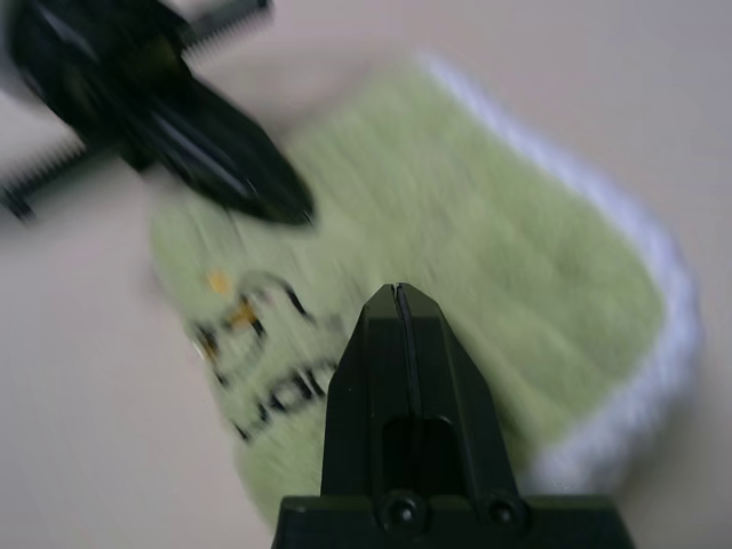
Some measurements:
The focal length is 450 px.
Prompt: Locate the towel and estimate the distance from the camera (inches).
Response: <480, 229>, 6 in

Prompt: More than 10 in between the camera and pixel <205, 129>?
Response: No

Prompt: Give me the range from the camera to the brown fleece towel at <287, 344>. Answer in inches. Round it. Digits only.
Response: Not found

